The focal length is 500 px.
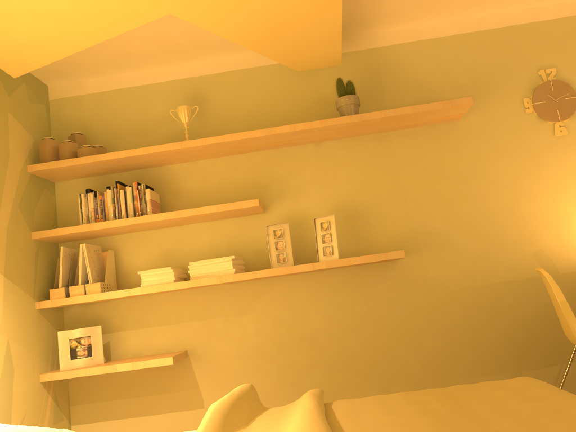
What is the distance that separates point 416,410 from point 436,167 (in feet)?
6.09

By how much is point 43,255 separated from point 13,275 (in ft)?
1.06

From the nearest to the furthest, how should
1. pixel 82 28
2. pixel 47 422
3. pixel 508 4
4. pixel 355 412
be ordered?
pixel 355 412 → pixel 82 28 → pixel 47 422 → pixel 508 4

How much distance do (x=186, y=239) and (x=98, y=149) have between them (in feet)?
2.55

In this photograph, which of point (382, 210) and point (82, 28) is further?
point (382, 210)

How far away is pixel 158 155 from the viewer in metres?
2.96

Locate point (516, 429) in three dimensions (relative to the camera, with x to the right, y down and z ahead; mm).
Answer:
(567, 531, 1241)

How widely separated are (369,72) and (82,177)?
196 cm

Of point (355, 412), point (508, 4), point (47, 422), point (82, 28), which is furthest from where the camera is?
point (508, 4)

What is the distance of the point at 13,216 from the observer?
273cm

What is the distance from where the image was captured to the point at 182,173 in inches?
125

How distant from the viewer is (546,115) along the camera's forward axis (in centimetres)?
305

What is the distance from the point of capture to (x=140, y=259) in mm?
3117

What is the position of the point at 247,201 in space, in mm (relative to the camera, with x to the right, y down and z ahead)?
(-227, -81, 2814)

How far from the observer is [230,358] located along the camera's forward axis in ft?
9.83

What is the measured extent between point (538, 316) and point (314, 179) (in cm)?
154

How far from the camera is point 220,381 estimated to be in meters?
2.98

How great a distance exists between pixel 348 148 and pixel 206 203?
0.96 meters

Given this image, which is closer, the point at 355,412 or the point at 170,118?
the point at 355,412

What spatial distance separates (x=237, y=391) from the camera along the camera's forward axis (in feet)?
5.82

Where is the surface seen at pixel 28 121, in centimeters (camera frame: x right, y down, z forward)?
(-157, -57, 302)

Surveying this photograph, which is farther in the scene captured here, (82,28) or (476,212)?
(476,212)

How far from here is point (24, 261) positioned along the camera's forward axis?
9.08 feet
